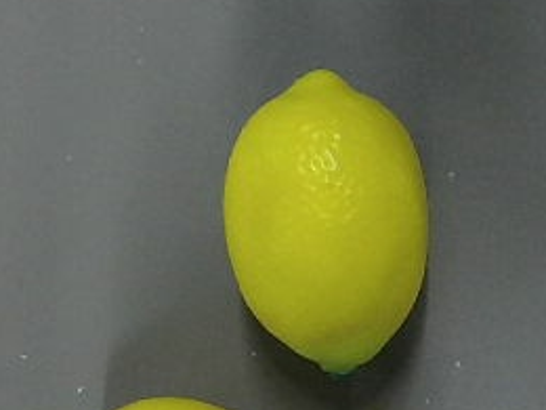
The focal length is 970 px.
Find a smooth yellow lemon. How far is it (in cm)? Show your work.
Pixel: (326, 194)
Edge pixels: (258, 321), (393, 118)
Span in pixels = √((393 − 258)² + (321 − 118)²) = 244 px
True span ≈ 7.4 cm
Depth = focal length × true span / span in pixels = 970 × 7.4 / 244 = 29.4 cm
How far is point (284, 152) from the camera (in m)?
0.289
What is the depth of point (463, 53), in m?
0.344
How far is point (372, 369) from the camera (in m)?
0.334
